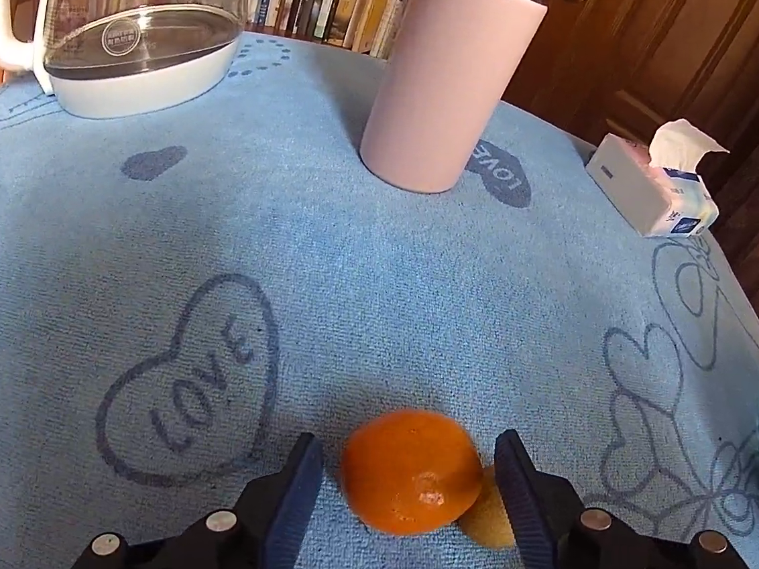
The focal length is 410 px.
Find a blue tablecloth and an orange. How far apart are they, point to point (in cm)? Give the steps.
Blue tablecloth: pixel (344, 309), depth ≈ 15.9 cm
Orange: pixel (413, 470), depth ≈ 10.5 cm
Difference in the image plane ≈ 5.3 cm
Depth difference = 15.9 − 10.5 = 5.4 cm
Distance = √(difference in the image plane² + depth difference²) = √(5.3² + 5.4²) = 7.6 cm
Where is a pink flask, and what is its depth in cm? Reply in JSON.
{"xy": [460, 47], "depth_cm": 15.5}
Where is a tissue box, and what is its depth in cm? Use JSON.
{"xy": [654, 188], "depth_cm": 28.0}
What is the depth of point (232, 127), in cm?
20.3
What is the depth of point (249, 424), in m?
0.123
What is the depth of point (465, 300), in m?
0.184
